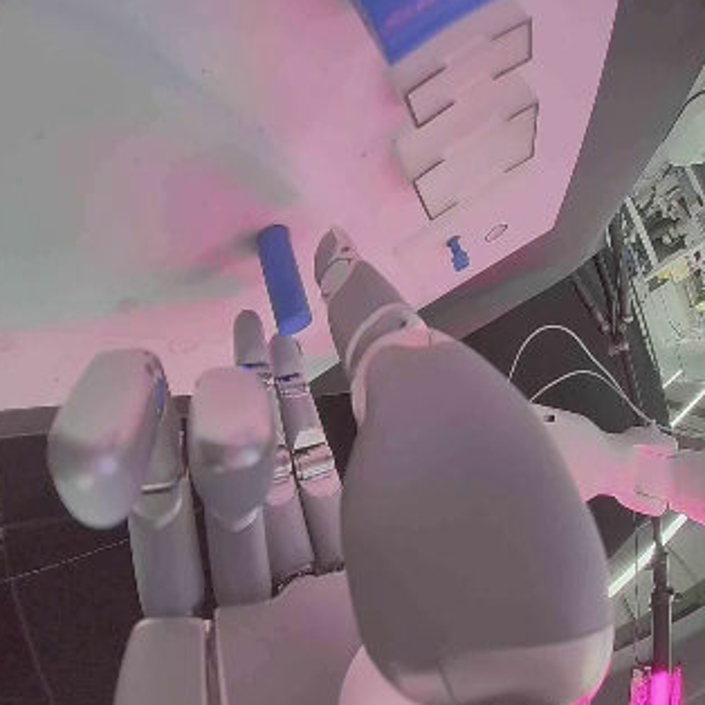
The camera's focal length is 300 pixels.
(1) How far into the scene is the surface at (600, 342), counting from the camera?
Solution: Close to 59.9 cm.
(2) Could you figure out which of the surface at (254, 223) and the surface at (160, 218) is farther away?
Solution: The surface at (254, 223) is farther.
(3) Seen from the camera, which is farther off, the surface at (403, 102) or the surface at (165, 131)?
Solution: I'd go with the surface at (403, 102).
